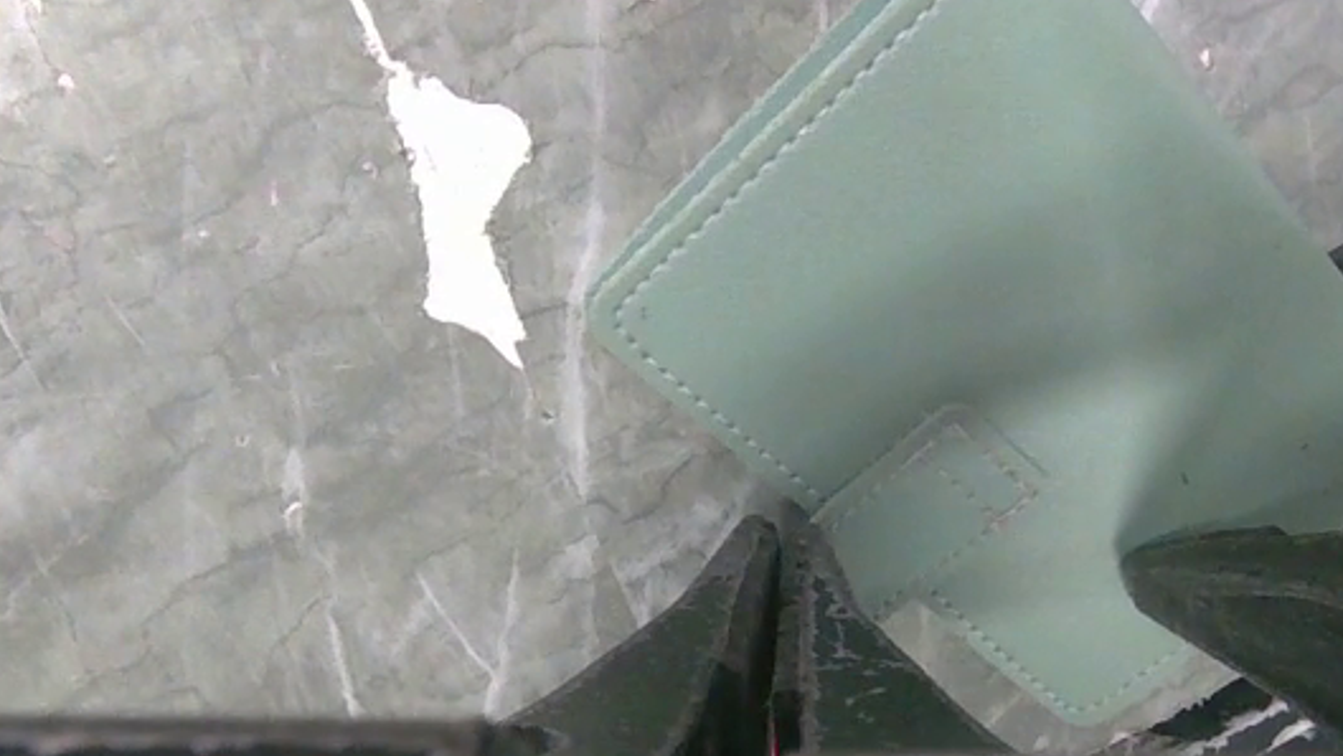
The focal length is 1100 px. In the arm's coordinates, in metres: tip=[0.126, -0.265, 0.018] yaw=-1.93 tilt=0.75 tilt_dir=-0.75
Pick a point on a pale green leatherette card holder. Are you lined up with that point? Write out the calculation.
Pale green leatherette card holder: pixel (996, 282)
Where the gripper would land if it went straight down: (755, 516)
Offset right in the image ≈ 0.024 m
Offset up in the image ≈ 0.036 m
Image right, in the arm's axes = (cos(yaw), sin(yaw)) = (cos(-1.93), sin(-1.93)) = (-0.352, -0.936)
Image up, in the arm's axes = (-sin(yaw), cos(yaw)) = (0.936, -0.352)
Move = offset right · image right + offset up · image up = 0.024 · (-0.352, -0.936) + 0.036 · (0.936, -0.352) = (0.025, -0.035) m
Goal = tip + move = (0.126, -0.265) + (0.025, -0.035) = (0.151, -0.300) m
Distance to move = √(0.025² + (-0.035)²) = 0.043 m
Lined up (within 0.02 m)? 0.043 ≥ 0.02, so no
